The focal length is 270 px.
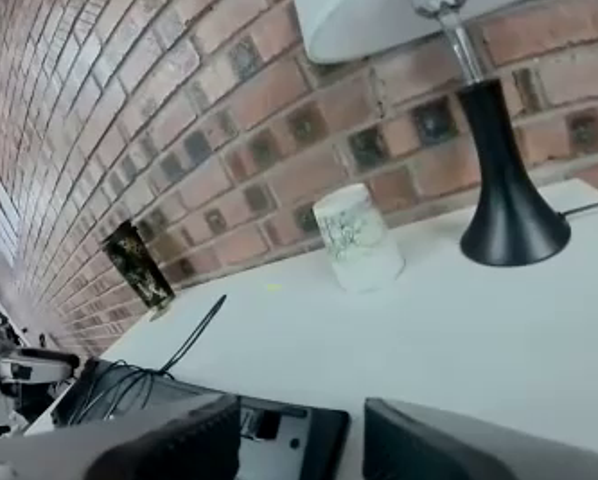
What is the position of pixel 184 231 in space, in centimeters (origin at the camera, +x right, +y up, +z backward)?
(-22.9, 2.0, -51.8)

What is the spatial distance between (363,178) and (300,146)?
0.306ft

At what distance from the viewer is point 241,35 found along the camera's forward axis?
0.312 meters

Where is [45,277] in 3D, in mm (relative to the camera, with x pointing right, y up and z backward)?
(-1376, -177, -1145)

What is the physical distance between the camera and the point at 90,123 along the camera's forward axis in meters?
0.487

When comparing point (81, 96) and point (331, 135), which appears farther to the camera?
point (81, 96)

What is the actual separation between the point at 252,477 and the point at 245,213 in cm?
37.7

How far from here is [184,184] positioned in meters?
0.462

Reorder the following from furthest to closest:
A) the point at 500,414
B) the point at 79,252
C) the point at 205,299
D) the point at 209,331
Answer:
the point at 79,252
the point at 205,299
the point at 209,331
the point at 500,414

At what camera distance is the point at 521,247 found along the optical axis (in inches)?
6.91

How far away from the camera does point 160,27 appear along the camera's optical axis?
0.341 m

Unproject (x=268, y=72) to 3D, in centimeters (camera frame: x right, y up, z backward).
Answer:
(-3.9, 21.7, -32.4)

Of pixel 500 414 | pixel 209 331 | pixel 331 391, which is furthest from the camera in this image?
pixel 209 331

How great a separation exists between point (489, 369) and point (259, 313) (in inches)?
9.80

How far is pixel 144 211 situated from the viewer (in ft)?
1.771

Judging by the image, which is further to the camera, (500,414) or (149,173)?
(149,173)

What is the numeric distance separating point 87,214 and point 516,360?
2.961ft

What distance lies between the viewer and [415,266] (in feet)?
0.808

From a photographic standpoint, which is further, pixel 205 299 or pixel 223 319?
pixel 205 299

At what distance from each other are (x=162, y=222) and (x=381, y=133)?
0.451 metres

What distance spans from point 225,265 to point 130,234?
219 millimetres

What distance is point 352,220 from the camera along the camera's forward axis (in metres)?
0.230

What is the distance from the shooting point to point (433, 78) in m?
0.260
